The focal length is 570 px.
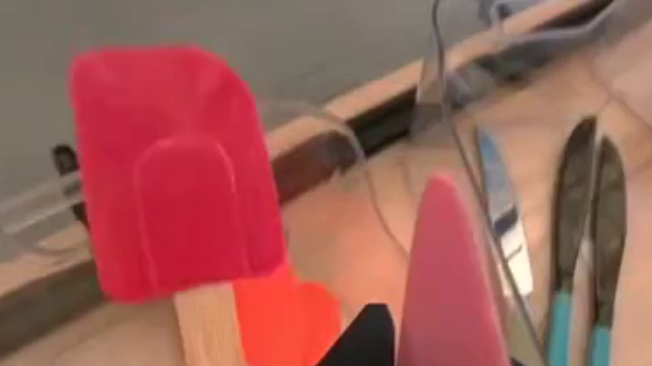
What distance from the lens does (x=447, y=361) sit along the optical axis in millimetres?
63

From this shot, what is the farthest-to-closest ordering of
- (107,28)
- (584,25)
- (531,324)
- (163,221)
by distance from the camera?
(107,28), (584,25), (531,324), (163,221)

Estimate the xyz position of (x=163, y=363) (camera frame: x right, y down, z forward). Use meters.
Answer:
(-0.075, 0.084, 0.260)

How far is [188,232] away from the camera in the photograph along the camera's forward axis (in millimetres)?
188

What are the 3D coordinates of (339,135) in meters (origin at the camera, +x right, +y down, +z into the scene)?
(0.008, -0.026, 0.324)

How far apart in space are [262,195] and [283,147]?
0.363 feet

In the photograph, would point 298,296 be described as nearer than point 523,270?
Yes

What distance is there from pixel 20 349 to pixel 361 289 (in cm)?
16.2

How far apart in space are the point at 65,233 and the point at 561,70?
1.058 ft

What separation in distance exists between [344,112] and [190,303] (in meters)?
0.170

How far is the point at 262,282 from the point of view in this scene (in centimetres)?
26.9

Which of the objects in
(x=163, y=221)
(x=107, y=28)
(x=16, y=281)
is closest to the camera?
(x=163, y=221)

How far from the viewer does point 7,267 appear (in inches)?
10.00

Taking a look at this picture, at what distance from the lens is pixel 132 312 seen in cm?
27.0

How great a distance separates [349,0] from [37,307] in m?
1.461

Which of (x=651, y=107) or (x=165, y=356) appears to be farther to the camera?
(x=651, y=107)

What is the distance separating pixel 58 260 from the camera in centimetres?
25.7

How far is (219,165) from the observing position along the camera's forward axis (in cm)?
19.5

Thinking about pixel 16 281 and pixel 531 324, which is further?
pixel 531 324

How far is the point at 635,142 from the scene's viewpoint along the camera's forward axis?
1.192 feet

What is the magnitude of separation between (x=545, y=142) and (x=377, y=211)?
4.86 inches

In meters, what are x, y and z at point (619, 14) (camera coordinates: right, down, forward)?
(0.216, -0.123, 0.415)

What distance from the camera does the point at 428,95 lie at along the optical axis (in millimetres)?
350
